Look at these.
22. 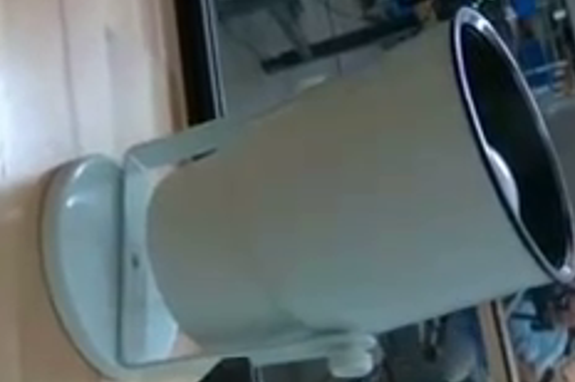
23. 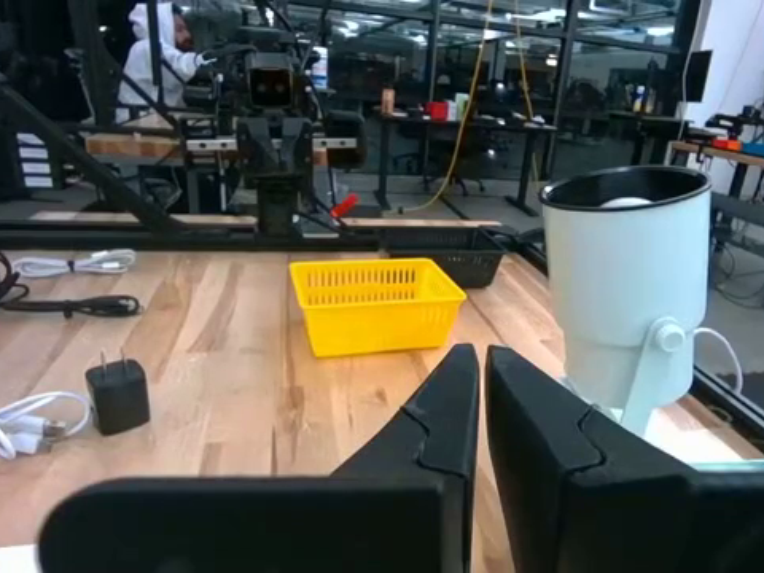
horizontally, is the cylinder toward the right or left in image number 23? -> right
